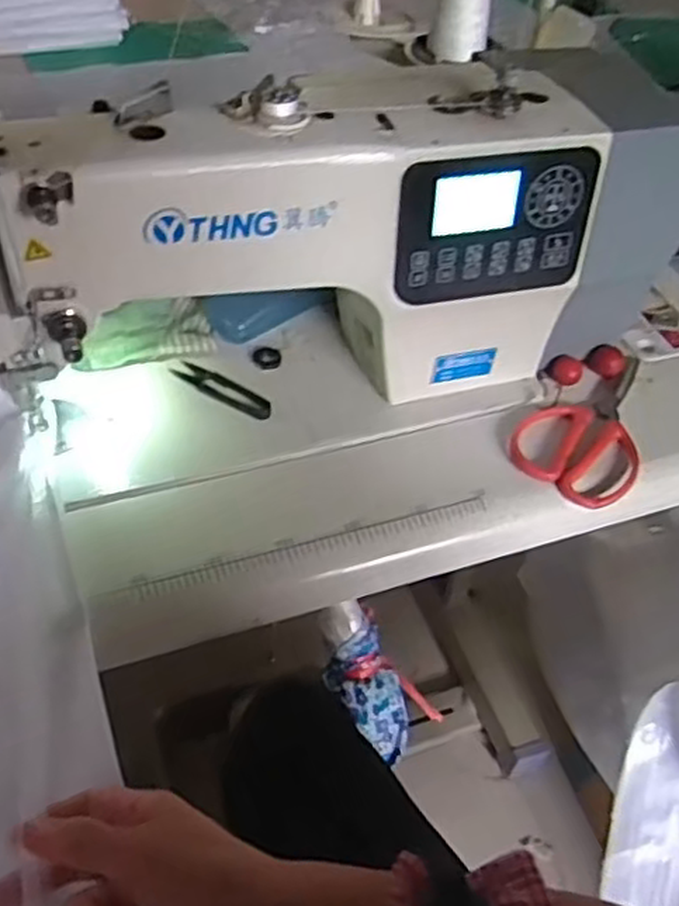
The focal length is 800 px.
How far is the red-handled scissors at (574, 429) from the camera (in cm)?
66.8
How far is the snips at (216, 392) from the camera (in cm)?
66.4
